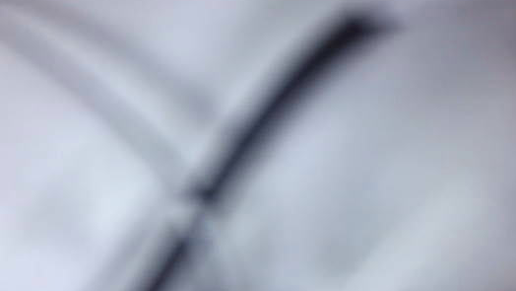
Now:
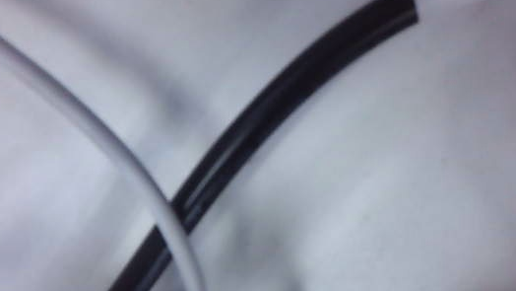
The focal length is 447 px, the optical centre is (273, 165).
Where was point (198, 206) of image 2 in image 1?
moved
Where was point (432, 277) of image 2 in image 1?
[463, 278]
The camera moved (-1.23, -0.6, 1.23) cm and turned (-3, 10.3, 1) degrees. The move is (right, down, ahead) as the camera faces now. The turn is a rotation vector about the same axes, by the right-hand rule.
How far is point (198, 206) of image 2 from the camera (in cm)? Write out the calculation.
Same point in image 1: it moved, so can't triangulate
Estimated depth ≈ 8.6 cm
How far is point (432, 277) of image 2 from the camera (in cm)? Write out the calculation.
Same point in image 1: (463, 278)
Lens distortion: small
With the camera's turn undone = (463, 278) rotated by (3, -10.3, -1) degrees = (374, 245)
Shift in x = 374 − 432 = -58 px
Pixels from centre = 374 − 273 = 101 px
Depth = (focal length × move right − pixels from centre × move ahead) ÷ shift = (447 × (-1.23) − 101 × 1.23) ÷ (-58) = (-549.81 − 124.23) ÷ (-58) = -674.04 ÷ (-58) = 11.6 cm
